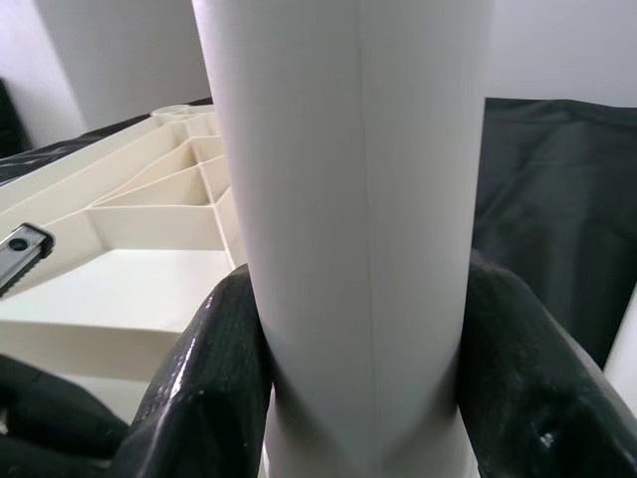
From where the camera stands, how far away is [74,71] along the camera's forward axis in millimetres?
851

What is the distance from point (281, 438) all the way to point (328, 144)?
0.189 feet

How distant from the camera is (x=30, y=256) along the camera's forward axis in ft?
0.47

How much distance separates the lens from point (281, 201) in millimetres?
56

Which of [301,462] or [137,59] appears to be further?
[137,59]

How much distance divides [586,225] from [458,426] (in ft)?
0.84

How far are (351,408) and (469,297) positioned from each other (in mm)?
27

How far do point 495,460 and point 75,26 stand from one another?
3.355 ft

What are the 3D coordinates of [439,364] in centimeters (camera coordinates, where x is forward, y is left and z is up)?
(6.5, -1.9, -2.1)

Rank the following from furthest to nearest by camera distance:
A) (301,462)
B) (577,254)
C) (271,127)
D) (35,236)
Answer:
(577,254) → (35,236) → (301,462) → (271,127)

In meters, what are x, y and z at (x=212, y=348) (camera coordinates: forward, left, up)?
(0.060, 0.016, -0.017)

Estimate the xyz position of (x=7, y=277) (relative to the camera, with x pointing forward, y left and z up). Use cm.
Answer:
(13.9, 10.9, -1.5)

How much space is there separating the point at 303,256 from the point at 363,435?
3.4 cm

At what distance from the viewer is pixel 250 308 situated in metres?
0.07

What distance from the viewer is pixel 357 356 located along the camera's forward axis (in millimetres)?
61

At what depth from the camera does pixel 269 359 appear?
0.230 ft

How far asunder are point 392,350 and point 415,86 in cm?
3.7

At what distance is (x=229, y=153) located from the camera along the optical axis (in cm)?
6.1

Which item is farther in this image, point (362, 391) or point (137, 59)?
point (137, 59)

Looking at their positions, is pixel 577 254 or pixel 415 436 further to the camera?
pixel 577 254

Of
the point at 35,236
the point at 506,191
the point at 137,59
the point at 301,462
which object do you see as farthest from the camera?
the point at 137,59

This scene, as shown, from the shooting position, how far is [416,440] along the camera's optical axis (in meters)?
0.07

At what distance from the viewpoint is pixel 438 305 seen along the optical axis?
0.06 m
